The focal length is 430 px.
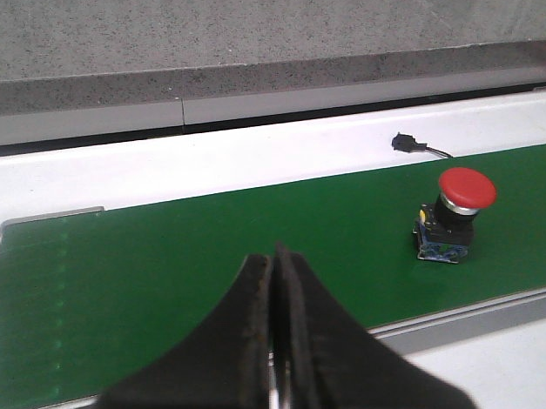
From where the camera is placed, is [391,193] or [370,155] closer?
[391,193]

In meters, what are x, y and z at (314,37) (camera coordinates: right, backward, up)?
(0.053, -0.531, 0.211)

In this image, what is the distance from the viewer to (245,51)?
49.9cm

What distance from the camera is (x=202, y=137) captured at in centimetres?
53.6

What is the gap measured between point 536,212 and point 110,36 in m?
0.487

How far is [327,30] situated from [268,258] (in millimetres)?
500

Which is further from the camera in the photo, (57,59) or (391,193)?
(57,59)

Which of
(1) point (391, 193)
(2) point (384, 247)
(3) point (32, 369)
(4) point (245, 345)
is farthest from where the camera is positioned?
(1) point (391, 193)

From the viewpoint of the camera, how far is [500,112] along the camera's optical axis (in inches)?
24.10

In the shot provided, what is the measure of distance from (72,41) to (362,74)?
34.8 cm

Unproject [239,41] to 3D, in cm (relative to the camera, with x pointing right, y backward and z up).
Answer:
(-4.1, -51.4, 19.9)

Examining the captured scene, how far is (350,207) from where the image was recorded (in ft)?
1.240

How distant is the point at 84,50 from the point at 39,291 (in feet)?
0.959

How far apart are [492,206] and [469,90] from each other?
309mm

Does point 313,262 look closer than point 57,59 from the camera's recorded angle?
Yes

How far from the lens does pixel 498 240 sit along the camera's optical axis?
0.357 metres

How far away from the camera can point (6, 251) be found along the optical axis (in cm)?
32.8

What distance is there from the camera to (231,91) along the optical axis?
505 mm

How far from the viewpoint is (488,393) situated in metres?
0.344

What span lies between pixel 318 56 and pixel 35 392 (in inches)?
16.69

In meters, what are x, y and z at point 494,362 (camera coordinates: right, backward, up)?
(0.182, -0.361, -0.130)

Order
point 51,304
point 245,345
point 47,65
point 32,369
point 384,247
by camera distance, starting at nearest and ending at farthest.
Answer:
point 245,345 → point 32,369 → point 51,304 → point 384,247 → point 47,65

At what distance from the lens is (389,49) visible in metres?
0.525
